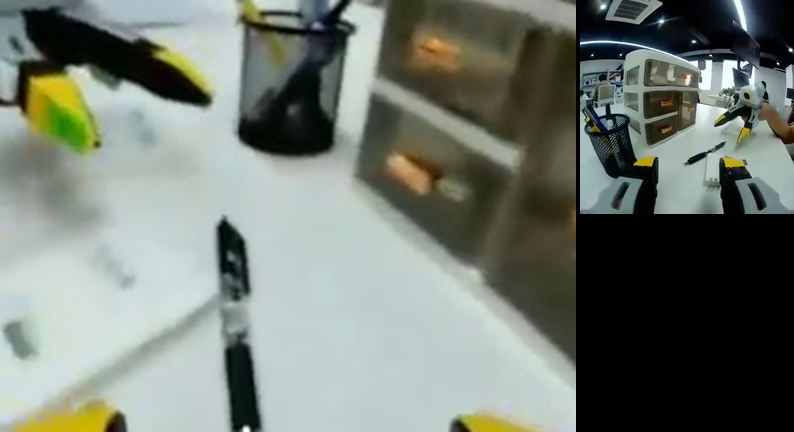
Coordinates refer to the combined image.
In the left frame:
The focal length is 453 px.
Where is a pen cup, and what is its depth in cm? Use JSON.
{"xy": [293, 80], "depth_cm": 31.0}
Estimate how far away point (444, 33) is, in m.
0.208
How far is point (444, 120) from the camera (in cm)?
22.2
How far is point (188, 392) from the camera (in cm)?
15.8
